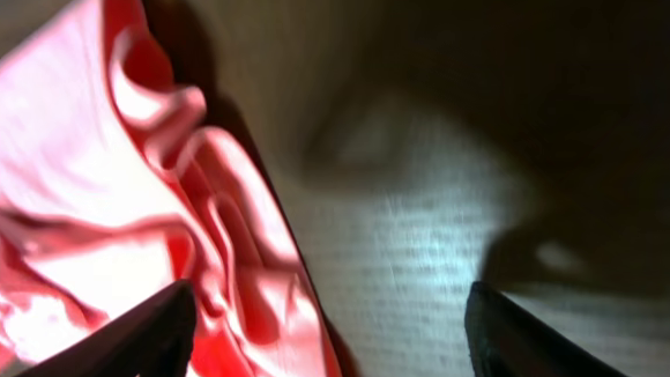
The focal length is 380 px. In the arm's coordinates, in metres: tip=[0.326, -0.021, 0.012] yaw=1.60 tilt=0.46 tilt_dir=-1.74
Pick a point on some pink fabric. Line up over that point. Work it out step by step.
Pink fabric: at (119, 202)
Spot straight below the gripper: (368, 258)
Offset right in the image ≈ -0.098 m
Offset up in the image ≈ 0.004 m
Image right, in the arm's axes = (cos(yaw), sin(yaw)) = (cos(1.60), sin(1.60)) = (-0.029, 1.000)
Image up, in the arm's axes = (-sin(yaw), cos(yaw)) = (-1.000, -0.029)
Move = offset right × image right + offset up × image up = -0.098 × (-0.029, 1.000) + 0.004 × (-1.000, -0.029) = (-0.001, -0.098) m
Goal = tip + move = (0.326, -0.021) + (-0.001, -0.098) = (0.325, -0.119) m
Length of the move = √((-0.001)² + (-0.098)²) = 0.098 m
Lined up before the move (within 0.02 m)? 0.098 ≥ 0.02, so no
